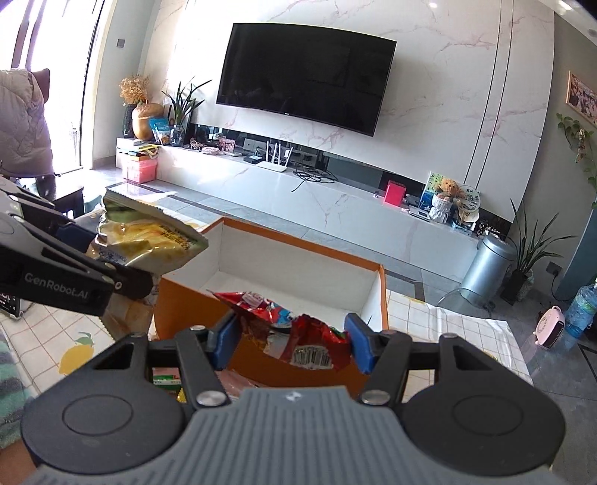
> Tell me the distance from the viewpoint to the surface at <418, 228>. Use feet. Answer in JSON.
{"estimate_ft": 5.3}
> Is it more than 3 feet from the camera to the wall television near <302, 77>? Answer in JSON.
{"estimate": true}
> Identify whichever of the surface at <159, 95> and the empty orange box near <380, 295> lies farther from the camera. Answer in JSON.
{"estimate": "surface at <159, 95>"}
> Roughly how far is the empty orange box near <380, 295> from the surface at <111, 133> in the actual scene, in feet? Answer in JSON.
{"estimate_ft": 9.5}
